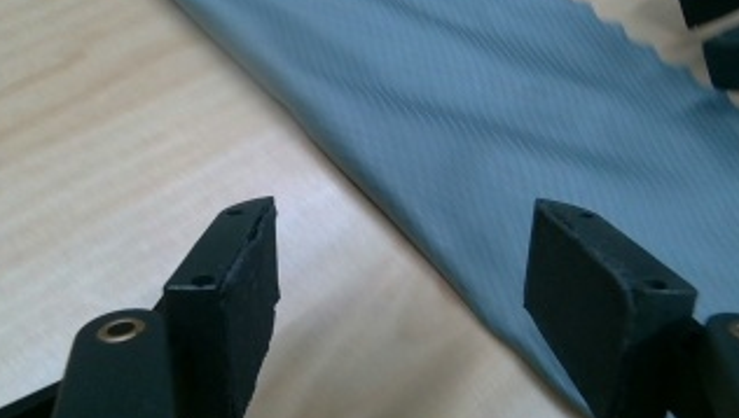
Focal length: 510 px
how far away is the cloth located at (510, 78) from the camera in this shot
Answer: About 0.168 meters.
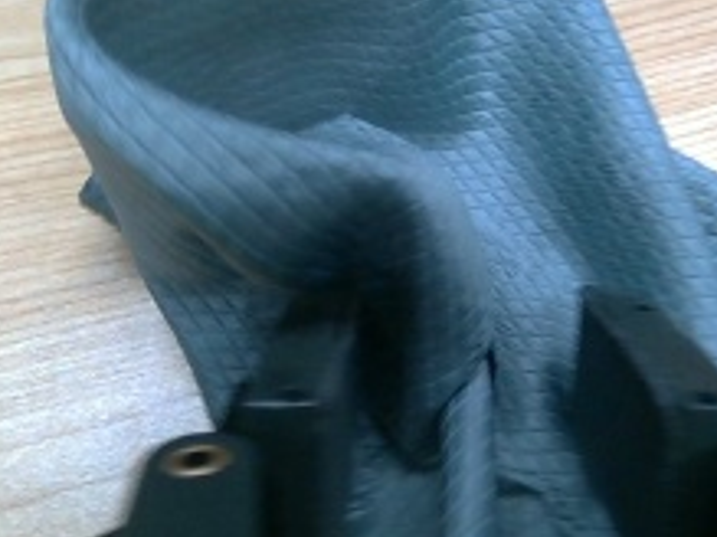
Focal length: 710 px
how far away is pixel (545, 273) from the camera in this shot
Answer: About 0.103 meters.
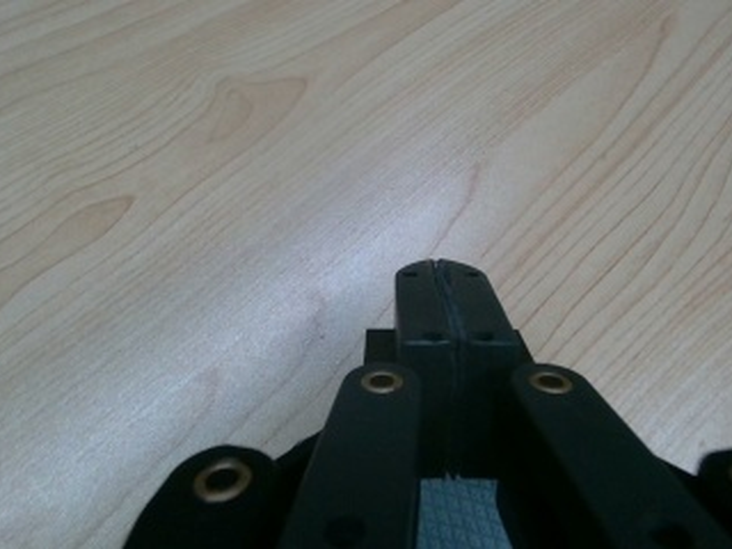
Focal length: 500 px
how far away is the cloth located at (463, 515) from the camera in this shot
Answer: About 0.090 meters.
